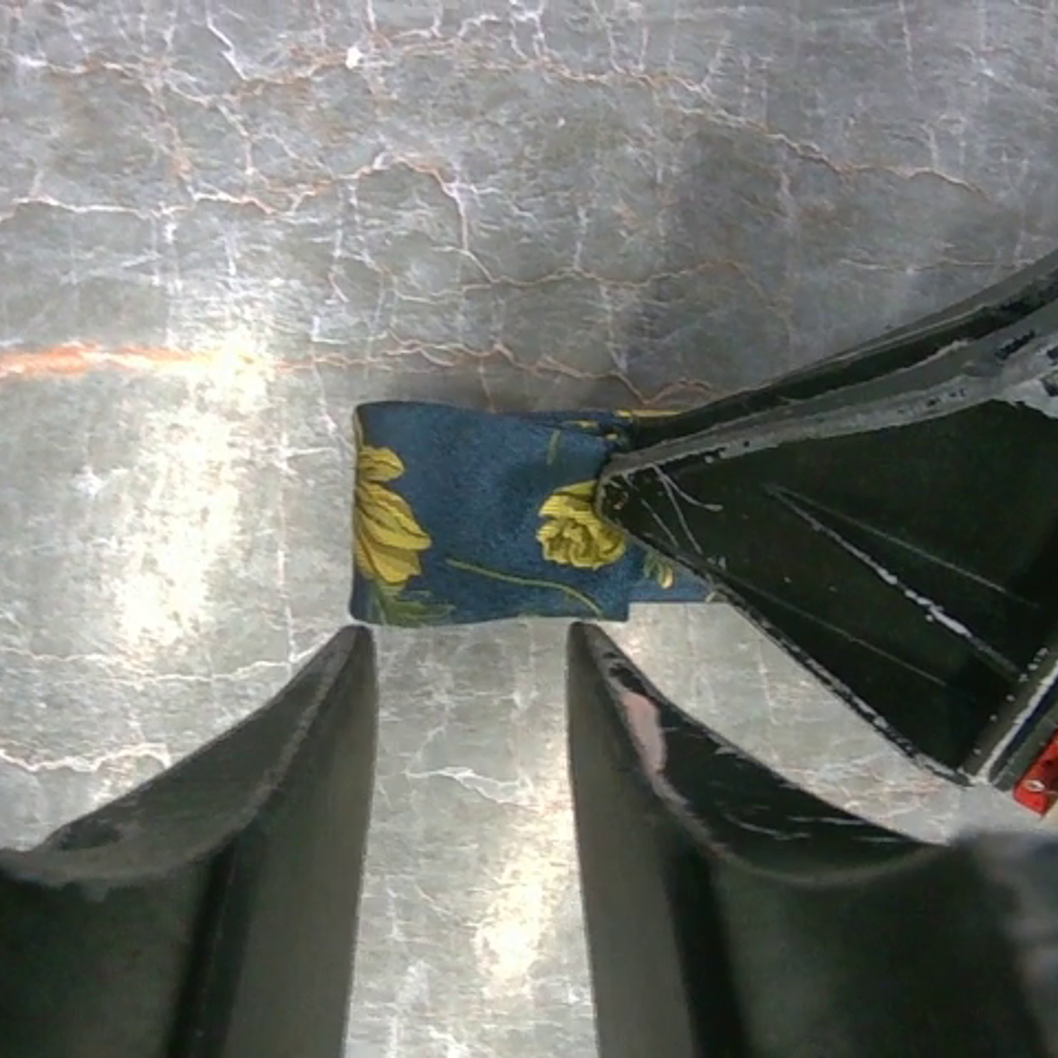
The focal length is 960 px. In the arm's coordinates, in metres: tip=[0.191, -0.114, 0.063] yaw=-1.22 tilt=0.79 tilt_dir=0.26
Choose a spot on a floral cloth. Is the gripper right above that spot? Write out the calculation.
Floral cloth: pixel (488, 545)
Spot straight below the gripper: (456, 621)
Offset right in the image ≈ 0.005 m
Offset up in the image ≈ 0.014 m
Image right, in the arm's axes = (cos(yaw), sin(yaw)) = (cos(-1.22), sin(-1.22)) = (0.344, -0.939)
Image up, in the arm's axes = (-sin(yaw), cos(yaw)) = (0.939, 0.344)
Move = offset right × image right + offset up × image up = 0.005 × (0.344, -0.939) + 0.014 × (0.939, 0.344) = (0.015, 0.000) m
Goal = tip + move = (0.191, -0.114) + (0.015, 0.000) = (0.206, -0.114) m
Distance to move = √(0.015² + 0.000²) = 0.015 m
Lined up (within 0.02 m)? 0.015 < 0.02, so yes
